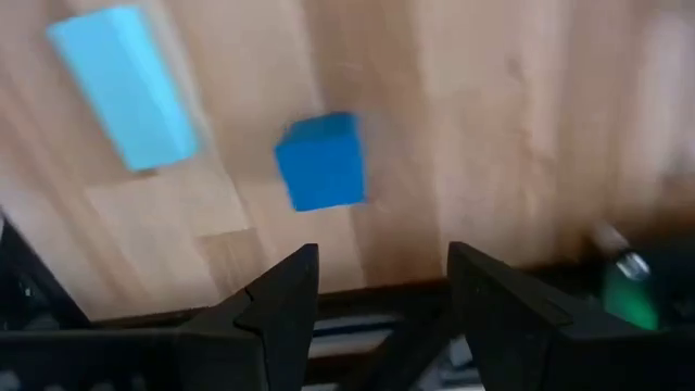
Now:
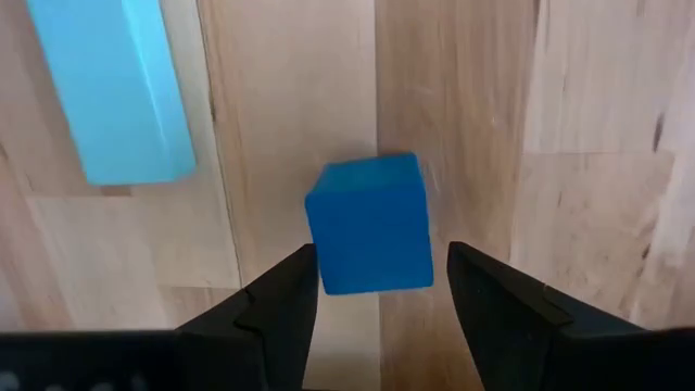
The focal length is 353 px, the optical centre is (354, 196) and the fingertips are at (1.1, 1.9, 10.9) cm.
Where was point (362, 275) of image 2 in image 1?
[324, 194]
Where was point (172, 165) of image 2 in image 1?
[182, 147]
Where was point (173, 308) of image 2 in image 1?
[206, 253]
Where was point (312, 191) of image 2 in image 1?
[278, 145]
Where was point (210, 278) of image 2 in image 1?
[226, 225]
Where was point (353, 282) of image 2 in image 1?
[315, 202]
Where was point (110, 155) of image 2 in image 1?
[141, 148]
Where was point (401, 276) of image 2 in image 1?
[347, 195]
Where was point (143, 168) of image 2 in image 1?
[165, 153]
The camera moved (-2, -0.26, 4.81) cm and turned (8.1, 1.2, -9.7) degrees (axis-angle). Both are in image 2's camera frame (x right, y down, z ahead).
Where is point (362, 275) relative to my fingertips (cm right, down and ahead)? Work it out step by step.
Same point in image 1: (324, 194)
Lens distortion: small
Corrected for the turn = (324, 194) rotated by (-8.1, -1.2, 9.7) degrees = (313, 238)
Shift in x = 313 − 362 = -49 px
Pixels from centre = 313 − 354 = -41 px
Depth = (focal length × move right − pixels from centre × move ahead) ÷ shift = (353 × (-2) − (-41) × 4.81) ÷ (-49) = (-706 − (-197.21)) ÷ (-49) = -508.79 ÷ (-49) = 10.4 cm
Right of the camera = (x − centre x) × depth ÷ focal length = (362 − 354) × 10.4 ÷ 353 = 0.2 cm
Down from the camera = (y − centre y) × depth ÷ focal length = (275 − 196) × 10.4 ÷ 353 = 2.3 cm
From the fingertips = (right, down, depth) − fingertips = (0.2, 2.3, 10.4) − (1.1, 1.9, 10.9) = (-0.9, 0.4, -0.5) cm
Between the fingers? yes
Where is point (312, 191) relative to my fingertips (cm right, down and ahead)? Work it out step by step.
Same point in image 1: (278, 145)
Lens distortion: small
Corrected for the turn = (278, 145) rotated by (-8.1, -1.2, 9.7) degrees = (277, 182)
Shift in x = 277 − 312 = -35 px
Pixels from centre = 277 − 354 = -77 px
Depth = (focal length × move right − pixels from centre × move ahead) ÷ shift = (353 × (-2) − (-77) × 4.81) ÷ (-35) = (-706 − (-370.37)) ÷ (-35) = -335.63 ÷ (-35) = 9.6 cm
Right of the camera = (x − centre x) × depth ÷ focal length = (312 − 354) × 9.6 ÷ 353 = -1.1 cm
Down from the camera = (y − centre y) × depth ÷ focal length = (191 − 196) × 9.6 ÷ 353 = -0.1 cm
From the fingertips = (right, down, depth) − fingertips = (-1.1, -0.1, 9.6) − (1.1, 1.9, 10.9) = (-2.2, -2.0, -1.3) cm
Between the fingers? no
